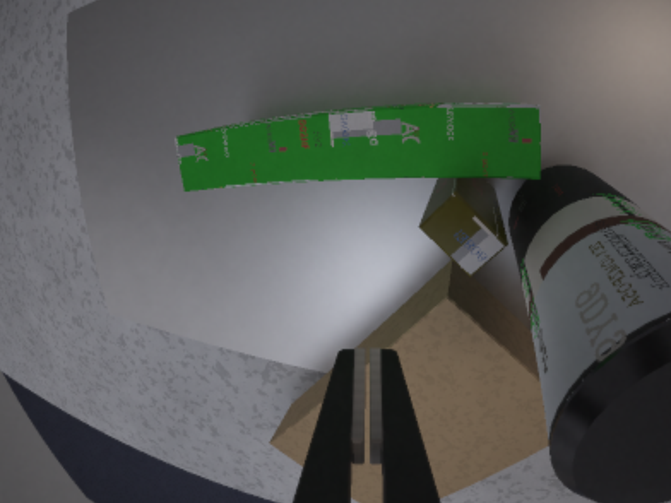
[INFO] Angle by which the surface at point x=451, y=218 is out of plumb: 90°
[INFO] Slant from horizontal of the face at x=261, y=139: 0°
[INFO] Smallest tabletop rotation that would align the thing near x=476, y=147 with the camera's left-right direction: 7°
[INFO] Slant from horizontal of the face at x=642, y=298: 90°
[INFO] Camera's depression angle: 60°
